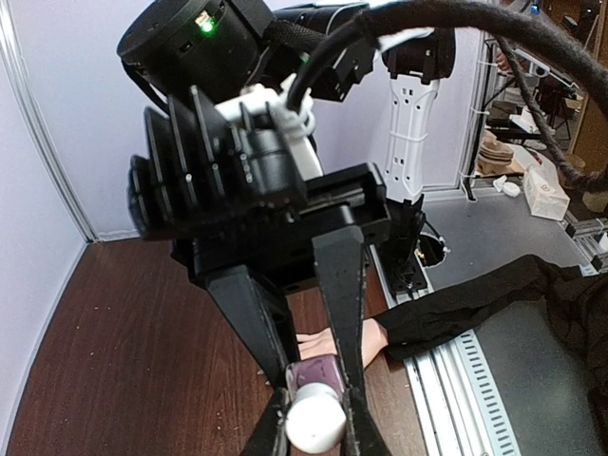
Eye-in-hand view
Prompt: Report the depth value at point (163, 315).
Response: 53.2 cm.

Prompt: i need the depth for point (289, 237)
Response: 12.6 cm.

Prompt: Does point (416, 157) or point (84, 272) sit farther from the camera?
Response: Point (84, 272).

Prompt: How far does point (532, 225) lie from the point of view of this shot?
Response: 64.0 cm.

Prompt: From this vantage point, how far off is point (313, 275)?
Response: 16.2 cm.

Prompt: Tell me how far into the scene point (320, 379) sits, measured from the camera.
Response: 10.8 cm.

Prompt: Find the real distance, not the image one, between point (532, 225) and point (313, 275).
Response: 71.1 cm.

